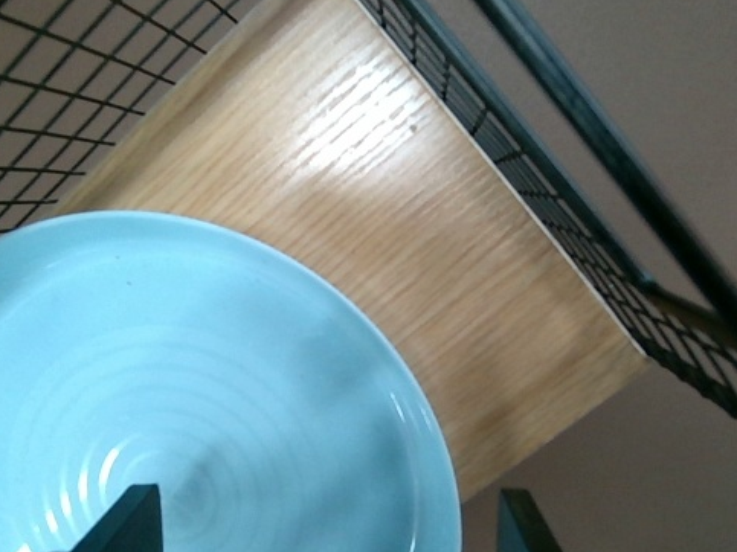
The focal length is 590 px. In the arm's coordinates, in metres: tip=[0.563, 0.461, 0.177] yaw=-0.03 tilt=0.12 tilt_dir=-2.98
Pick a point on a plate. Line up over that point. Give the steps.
Plate: at (101, 353)
Spot straight below the gripper: (342, 487)
Error right in the image: about -0.074 m
Error up in the image: about 0.039 m
Image right, in the arm's axes = (cos(yaw), sin(yaw)) = (cos(-0.03), sin(-0.03)) = (1.000, -0.030)
Image up, in the arm's axes = (-sin(yaw), cos(yaw)) = (0.030, 1.000)
Move = error right * image right + error up * image up = -0.074 * (1.000, -0.030) + 0.039 * (0.030, 1.000) = (-0.073, 0.041) m
Target = tip + move = (0.563, 0.461) + (-0.073, 0.041) = (0.490, 0.502) m
Length of the move = sqrt((-0.073)^2 + 0.041^2) = 0.084 m
Lined up before the move (within 0.02 m)? 0.084 >= 0.02, so no
